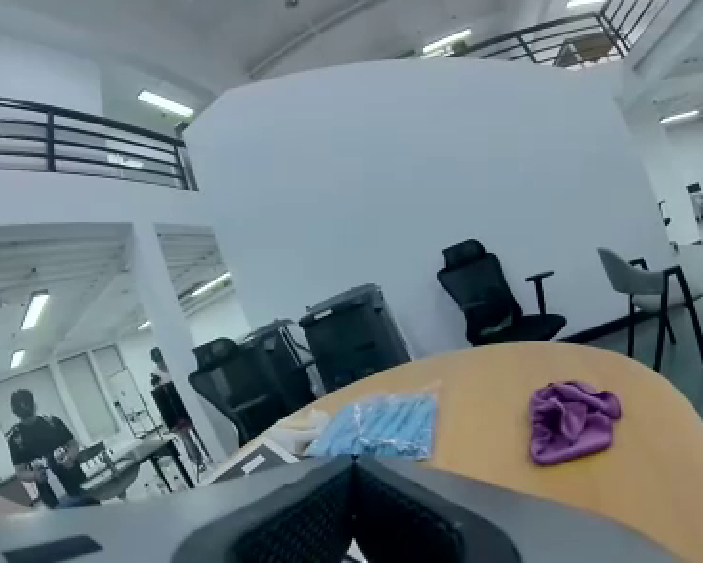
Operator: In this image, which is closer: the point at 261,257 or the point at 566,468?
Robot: The point at 566,468 is closest.
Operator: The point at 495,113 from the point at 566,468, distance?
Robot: Around 2.50 meters.
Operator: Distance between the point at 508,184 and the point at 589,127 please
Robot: Straight line: 0.87 meters.
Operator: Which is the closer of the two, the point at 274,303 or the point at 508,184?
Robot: The point at 508,184 is the nearer one.
